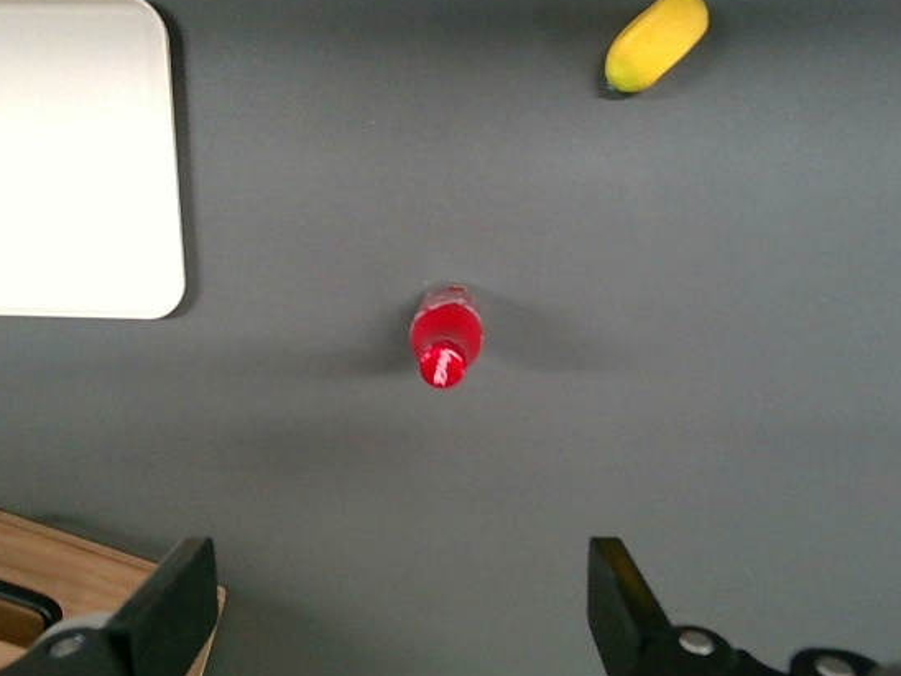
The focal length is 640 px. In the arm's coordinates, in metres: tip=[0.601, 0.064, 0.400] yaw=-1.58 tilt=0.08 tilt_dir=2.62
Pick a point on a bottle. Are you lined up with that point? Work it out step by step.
Bottle: pixel (448, 323)
Spot straight below the gripper: (436, 342)
Offset right in the image ≈ 0.006 m
Offset up in the image ≈ 0.005 m
Image right, in the arm's axes = (cos(yaw), sin(yaw)) = (cos(-1.58), sin(-1.58)) = (-0.009, -1.000)
Image up, in the arm's axes = (-sin(yaw), cos(yaw)) = (1.000, -0.009)
Move = offset right × image right + offset up × image up = 0.006 × (-0.009, -1.000) + 0.005 × (1.000, -0.009) = (0.005, -0.006) m
Goal = tip + move = (0.601, 0.064) + (0.005, -0.006) = (0.606, 0.058) m
Length of the move = √(0.005² + (-0.006)²) = 0.008 m
Lined up (within 0.02 m)? 0.008 < 0.02, so yes
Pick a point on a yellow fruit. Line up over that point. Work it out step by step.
Yellow fruit: pixel (666, 30)
Spot straight below the gripper: (436, 342)
Offset right in the image ≈ 0.165 m
Offset up in the image ≈ 0.202 m
Image right, in the arm's axes = (cos(yaw), sin(yaw)) = (cos(-1.58), sin(-1.58)) = (-0.009, -1.000)
Image up, in the arm's axes = (-sin(yaw), cos(yaw)) = (1.000, -0.009)
Move = offset right × image right + offset up × image up = 0.165 × (-0.009, -1.000) + 0.202 × (1.000, -0.009) = (0.201, -0.167) m
Goal = tip + move = (0.601, 0.064) + (0.201, -0.167) = (0.802, -0.103) m
Length of the move = √(0.201² + (-0.167)²) = 0.261 m
Already lined up (within 0.02 m)? 0.261 ≥ 0.02, so no
